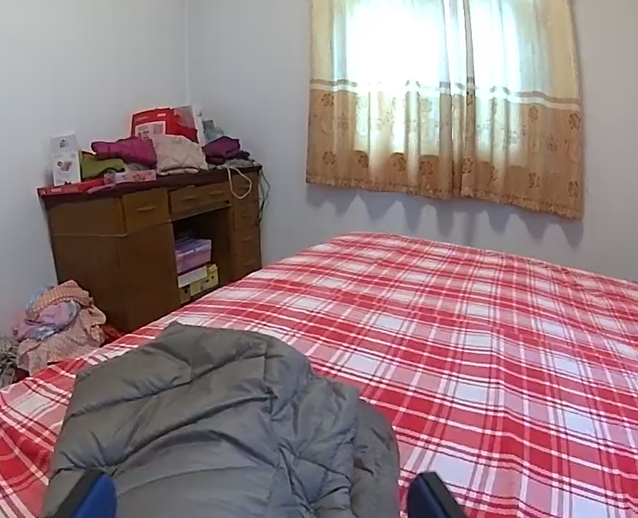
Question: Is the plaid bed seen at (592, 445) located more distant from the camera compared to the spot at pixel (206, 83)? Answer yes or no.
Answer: No.

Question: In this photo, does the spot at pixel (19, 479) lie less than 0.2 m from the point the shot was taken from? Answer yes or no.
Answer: No.

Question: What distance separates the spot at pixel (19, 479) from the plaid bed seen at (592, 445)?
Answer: Around 0.67 m.

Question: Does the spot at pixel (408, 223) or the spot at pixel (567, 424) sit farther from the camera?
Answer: The spot at pixel (408, 223).

